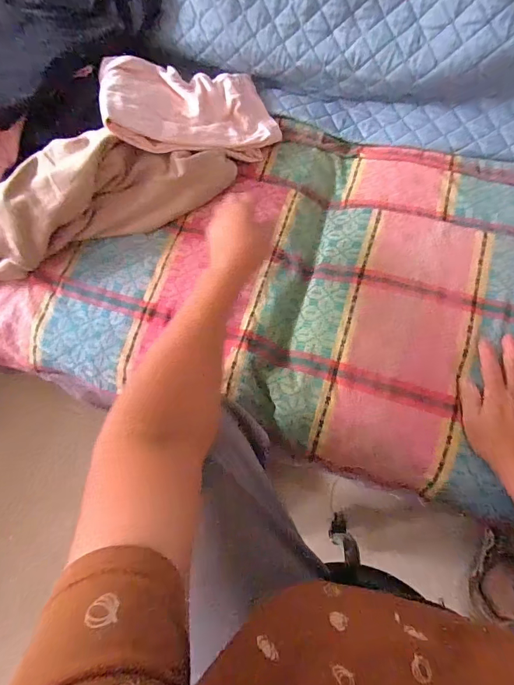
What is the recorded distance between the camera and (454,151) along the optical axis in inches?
25.09

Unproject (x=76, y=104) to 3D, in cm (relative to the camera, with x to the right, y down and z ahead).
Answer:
(-34.8, -45.8, 70.1)

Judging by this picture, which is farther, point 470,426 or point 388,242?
point 388,242

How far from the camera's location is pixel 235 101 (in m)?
0.657

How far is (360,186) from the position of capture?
0.656 m

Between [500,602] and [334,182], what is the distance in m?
0.800

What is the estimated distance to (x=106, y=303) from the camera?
1.927 feet

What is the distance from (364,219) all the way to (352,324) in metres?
0.194

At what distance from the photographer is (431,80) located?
592mm

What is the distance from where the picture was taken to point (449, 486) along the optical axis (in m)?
0.500

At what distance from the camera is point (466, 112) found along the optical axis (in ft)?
2.093

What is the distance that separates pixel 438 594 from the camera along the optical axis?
0.735 meters

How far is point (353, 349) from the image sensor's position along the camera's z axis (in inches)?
20.95

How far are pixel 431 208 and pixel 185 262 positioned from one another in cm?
41.4

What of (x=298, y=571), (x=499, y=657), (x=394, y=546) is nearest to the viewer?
(x=499, y=657)

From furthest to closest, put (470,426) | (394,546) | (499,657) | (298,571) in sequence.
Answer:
1. (394,546)
2. (470,426)
3. (298,571)
4. (499,657)

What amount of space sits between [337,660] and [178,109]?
736 millimetres

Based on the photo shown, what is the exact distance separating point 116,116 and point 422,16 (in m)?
0.494

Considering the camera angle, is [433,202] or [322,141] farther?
[322,141]

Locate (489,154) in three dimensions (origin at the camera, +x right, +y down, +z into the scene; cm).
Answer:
(40.0, -32.4, 62.7)

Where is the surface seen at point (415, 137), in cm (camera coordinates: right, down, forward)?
(28.5, -37.0, 65.8)

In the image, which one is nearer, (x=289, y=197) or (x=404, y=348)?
(x=404, y=348)

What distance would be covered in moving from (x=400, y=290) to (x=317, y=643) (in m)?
0.454
